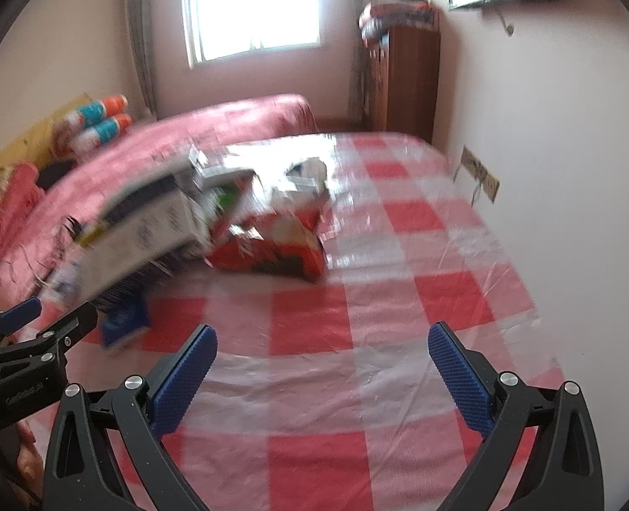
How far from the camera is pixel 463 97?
2.910ft

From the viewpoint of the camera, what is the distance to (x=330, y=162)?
1.199 ft

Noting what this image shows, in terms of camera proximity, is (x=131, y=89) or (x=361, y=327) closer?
(x=361, y=327)

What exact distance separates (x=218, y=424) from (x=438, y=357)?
133 millimetres

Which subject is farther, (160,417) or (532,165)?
(532,165)

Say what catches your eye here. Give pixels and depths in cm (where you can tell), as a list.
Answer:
- white wall (554, 164)
- red snack bag (272, 252): 20.5 cm

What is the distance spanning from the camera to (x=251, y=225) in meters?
0.224

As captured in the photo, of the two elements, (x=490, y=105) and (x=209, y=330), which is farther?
(x=490, y=105)

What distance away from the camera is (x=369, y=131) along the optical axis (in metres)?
2.096

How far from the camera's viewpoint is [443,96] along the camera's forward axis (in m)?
1.113

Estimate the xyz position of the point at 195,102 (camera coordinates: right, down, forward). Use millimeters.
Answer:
(-1322, -1658, 2247)

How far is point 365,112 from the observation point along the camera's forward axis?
2.168 m

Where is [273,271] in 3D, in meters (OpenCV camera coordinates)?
(-0.034, 0.013, 0.212)

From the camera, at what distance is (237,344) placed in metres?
0.170

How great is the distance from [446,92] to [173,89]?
268.8 cm

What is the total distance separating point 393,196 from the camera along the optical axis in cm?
28.7

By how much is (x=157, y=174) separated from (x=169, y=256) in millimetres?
98

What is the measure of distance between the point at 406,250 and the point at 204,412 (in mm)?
206
